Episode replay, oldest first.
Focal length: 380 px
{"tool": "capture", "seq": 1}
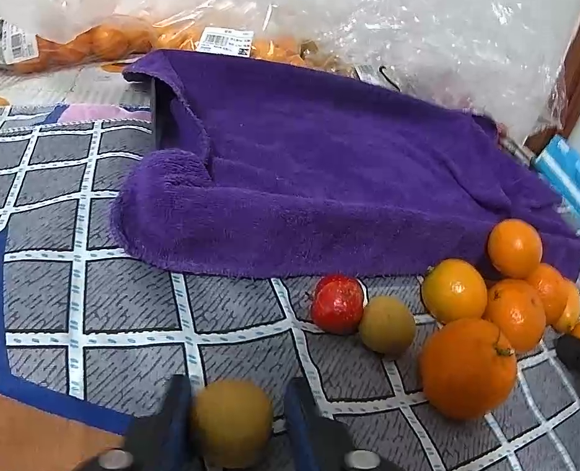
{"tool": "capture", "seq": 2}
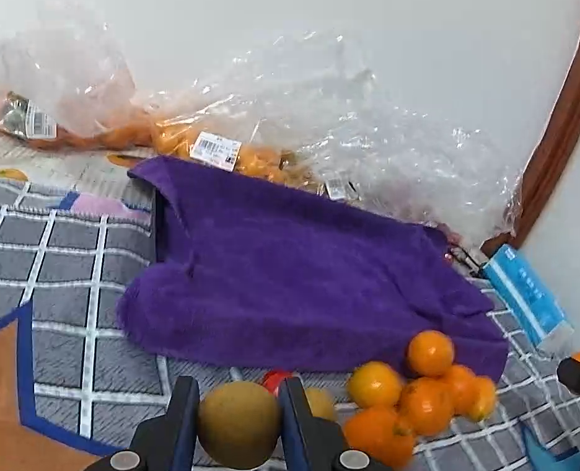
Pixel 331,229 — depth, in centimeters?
42.7 cm.
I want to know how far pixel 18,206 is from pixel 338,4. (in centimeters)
48.2 cm.
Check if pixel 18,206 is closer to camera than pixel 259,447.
No.
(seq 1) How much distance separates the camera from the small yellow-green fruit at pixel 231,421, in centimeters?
9.3 cm.
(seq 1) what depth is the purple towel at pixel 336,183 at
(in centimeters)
23.7 cm.
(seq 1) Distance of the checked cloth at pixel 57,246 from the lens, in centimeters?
13.8 cm.
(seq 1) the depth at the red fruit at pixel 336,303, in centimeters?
14.6 cm.
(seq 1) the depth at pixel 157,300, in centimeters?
13.6 cm.
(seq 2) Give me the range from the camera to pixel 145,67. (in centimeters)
45.7 cm.
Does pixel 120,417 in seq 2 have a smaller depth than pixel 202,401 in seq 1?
No.
